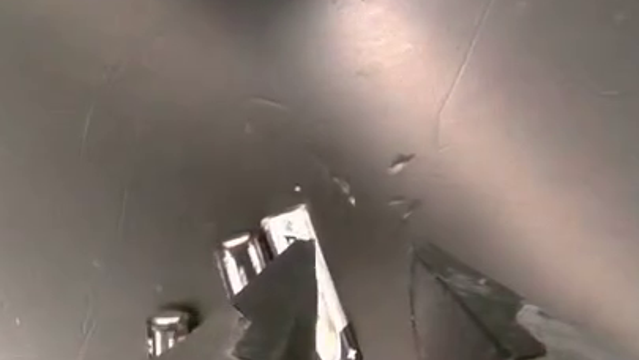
1. Viewed from the camera, which direction does the silver battery near (168, 324) move if it trades places with the silvery battery near (287, 228): left or right?
Right
2. Turn the picture upside down. Is the silvery battery near (287, 228) now to the left or right of the silver battery near (168, 324)?
Left
3. With y measured upward from the image's bottom edge, which of the silvery battery near (287, 228) or the silver battery near (168, 324) comes first when sorting by y descending?
The silvery battery
